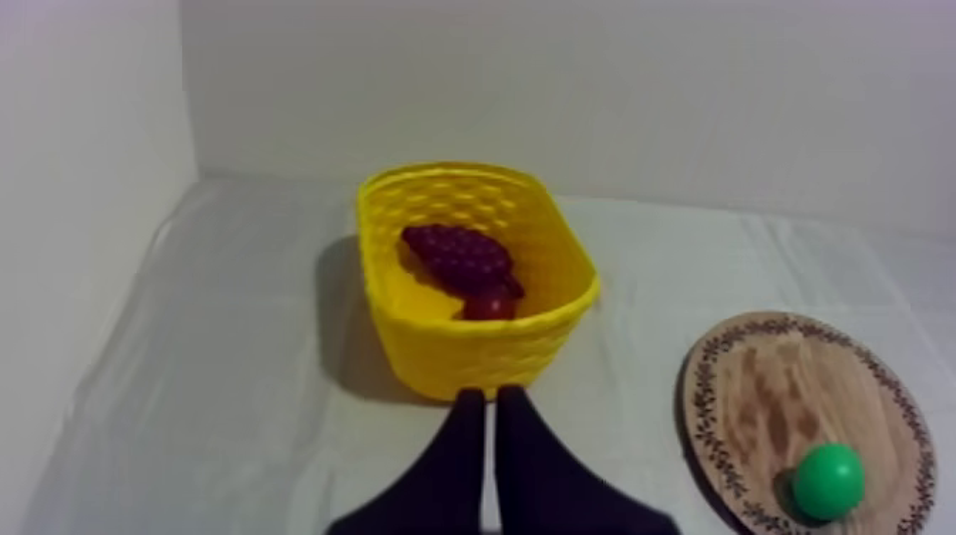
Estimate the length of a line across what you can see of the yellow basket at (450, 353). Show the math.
True span ≈ 18.3 cm
Edges: (368, 293), (590, 263)
Span in pixels = √((590 − 368)² + (293 − 263)²) = 224 px
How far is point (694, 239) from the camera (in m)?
0.68
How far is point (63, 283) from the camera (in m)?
0.41
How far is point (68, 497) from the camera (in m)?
0.35
